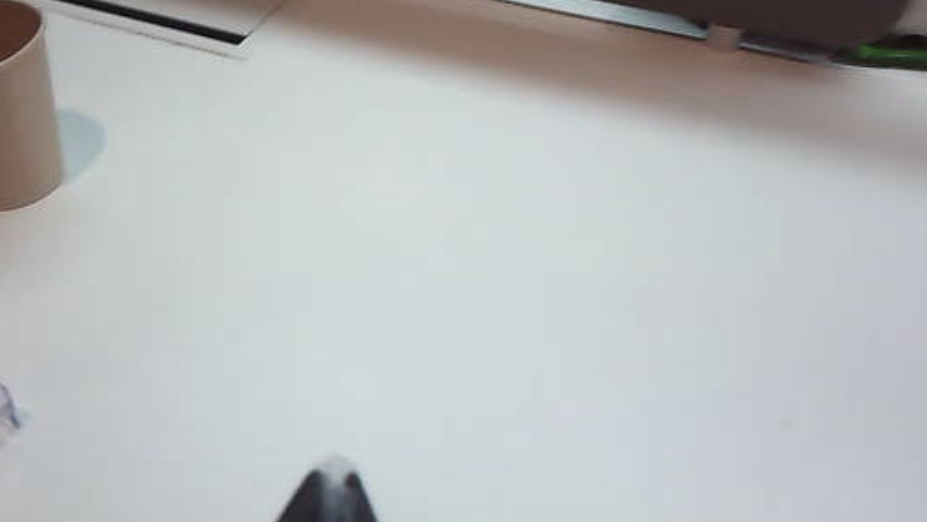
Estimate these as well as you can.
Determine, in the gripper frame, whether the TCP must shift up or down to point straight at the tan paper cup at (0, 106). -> Down.
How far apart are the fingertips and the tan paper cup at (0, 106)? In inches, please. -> ~14.7 inches.
